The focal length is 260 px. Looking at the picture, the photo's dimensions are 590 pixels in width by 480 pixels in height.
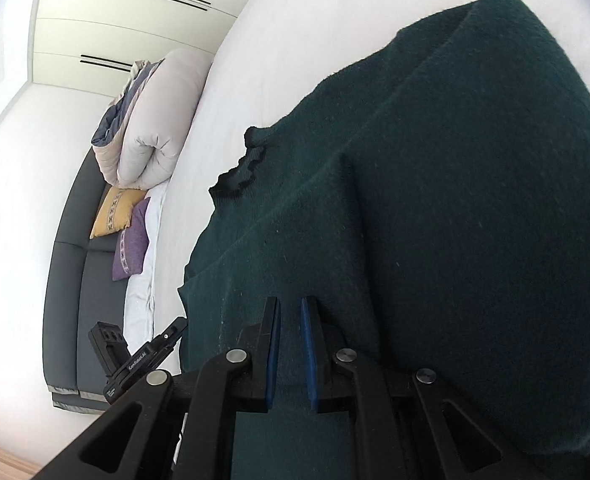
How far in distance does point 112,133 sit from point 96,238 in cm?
79.7

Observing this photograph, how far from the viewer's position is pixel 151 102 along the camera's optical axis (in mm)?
920

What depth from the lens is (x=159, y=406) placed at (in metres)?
0.05

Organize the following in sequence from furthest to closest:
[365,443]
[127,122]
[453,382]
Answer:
[127,122]
[453,382]
[365,443]

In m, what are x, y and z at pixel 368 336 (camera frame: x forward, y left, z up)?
(0.097, -0.029, -0.038)

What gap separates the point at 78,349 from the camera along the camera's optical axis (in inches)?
42.45

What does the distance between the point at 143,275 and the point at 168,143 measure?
0.63 metres

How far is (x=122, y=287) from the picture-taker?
1.36 meters

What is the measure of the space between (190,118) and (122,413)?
3.946 feet

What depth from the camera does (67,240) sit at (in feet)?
4.17

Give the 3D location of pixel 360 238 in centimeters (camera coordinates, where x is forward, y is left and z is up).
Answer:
(11.0, -2.8, 0.1)

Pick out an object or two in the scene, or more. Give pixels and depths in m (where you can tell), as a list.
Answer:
- grey sofa (70,296): 1.179 m
- rolled beige duvet (154,114): 0.910 m
- sweater (465,177)

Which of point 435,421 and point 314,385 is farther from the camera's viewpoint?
point 314,385

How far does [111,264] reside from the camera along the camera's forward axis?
138.2 cm

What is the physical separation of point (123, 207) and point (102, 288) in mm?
548

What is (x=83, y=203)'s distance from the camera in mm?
1407

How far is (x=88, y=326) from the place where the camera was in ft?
3.85

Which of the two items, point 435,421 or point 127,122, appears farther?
point 127,122
